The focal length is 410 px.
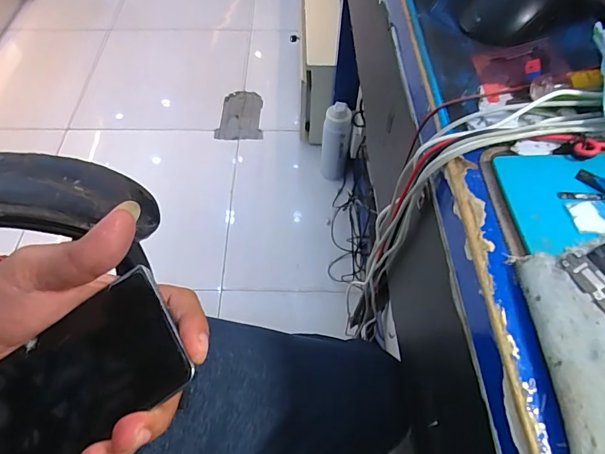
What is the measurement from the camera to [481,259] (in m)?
0.268

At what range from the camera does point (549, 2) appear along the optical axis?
39.1cm

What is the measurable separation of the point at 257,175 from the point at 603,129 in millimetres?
1384

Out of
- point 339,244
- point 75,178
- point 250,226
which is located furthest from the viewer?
point 250,226

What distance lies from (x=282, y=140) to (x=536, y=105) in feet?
4.016

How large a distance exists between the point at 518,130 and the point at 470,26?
0.487ft

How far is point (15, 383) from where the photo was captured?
0.820 feet

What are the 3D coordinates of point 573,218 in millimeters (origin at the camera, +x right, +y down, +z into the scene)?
(174, -6, 274)

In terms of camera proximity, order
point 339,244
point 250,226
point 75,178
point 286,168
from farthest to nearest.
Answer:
point 250,226, point 286,168, point 339,244, point 75,178

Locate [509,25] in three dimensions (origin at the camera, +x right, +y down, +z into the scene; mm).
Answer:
(193, -188, 394)

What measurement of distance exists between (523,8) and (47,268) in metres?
0.443

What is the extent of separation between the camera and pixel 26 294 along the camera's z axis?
19.4 centimetres

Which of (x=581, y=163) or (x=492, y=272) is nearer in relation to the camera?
(x=492, y=272)

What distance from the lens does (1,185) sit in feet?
1.268

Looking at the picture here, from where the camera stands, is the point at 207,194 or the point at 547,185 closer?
the point at 547,185

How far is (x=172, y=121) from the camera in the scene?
203.6cm

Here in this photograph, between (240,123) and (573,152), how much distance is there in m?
1.299

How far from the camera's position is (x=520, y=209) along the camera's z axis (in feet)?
0.912

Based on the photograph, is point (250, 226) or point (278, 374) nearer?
point (278, 374)

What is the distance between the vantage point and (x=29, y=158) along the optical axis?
40.8cm

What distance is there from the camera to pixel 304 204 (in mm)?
1563

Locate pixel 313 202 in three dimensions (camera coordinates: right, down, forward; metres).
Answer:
(0.039, -0.091, 1.511)

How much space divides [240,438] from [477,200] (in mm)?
297
